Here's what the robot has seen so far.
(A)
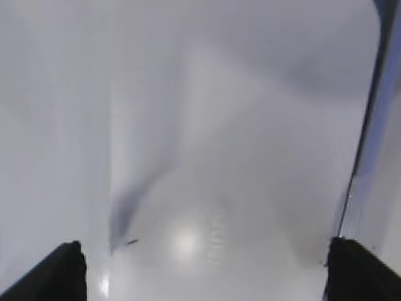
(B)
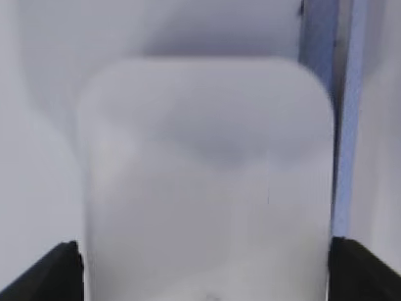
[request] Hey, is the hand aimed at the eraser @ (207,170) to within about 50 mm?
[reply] yes
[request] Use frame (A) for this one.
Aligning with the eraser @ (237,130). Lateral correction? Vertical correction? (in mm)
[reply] right 9 mm, then up 33 mm
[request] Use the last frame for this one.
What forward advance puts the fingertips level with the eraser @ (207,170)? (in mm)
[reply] roughly 8 mm
